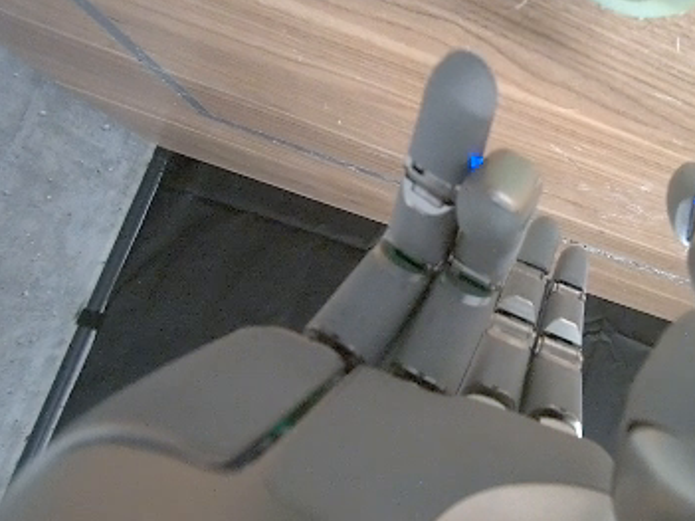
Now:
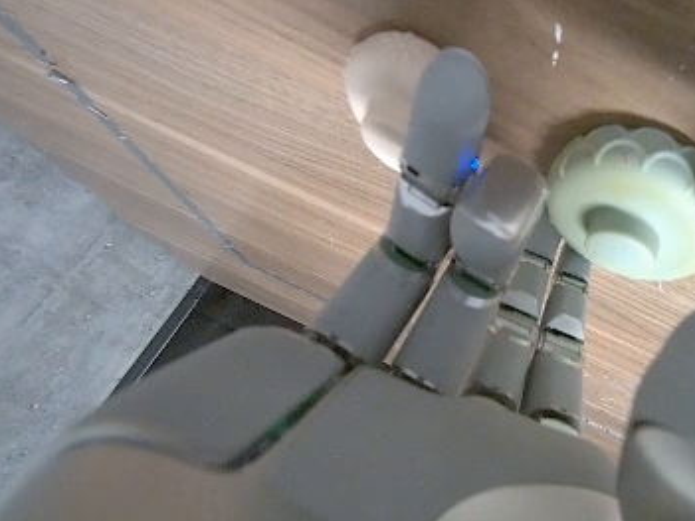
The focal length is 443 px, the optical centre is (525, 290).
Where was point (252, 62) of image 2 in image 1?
out of view
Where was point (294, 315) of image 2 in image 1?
[270, 179]
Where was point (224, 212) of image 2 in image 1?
[167, 43]
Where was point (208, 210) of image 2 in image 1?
[148, 44]
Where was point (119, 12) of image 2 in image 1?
out of view
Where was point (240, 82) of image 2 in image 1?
out of view
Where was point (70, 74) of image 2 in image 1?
out of view
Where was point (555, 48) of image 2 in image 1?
out of view
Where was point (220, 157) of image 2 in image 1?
out of view
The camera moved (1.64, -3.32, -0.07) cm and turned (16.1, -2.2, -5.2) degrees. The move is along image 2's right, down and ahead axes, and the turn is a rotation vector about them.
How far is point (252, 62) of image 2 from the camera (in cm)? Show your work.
Match in image 1: out of view, so can't triangulate
Estimated depth ≈ 19.0 cm
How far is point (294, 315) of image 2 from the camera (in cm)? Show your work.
Match in image 1: (270, 179)
Lens distortion: small, but non-square pixels can throw off triangulation
Estimated depth ≈ 69.3 cm
